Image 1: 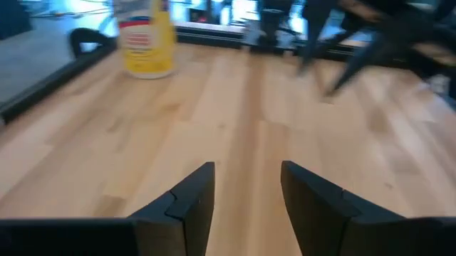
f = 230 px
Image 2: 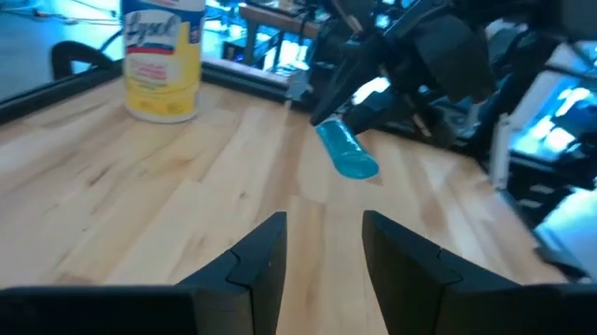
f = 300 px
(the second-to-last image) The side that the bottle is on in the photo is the left.
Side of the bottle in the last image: left.
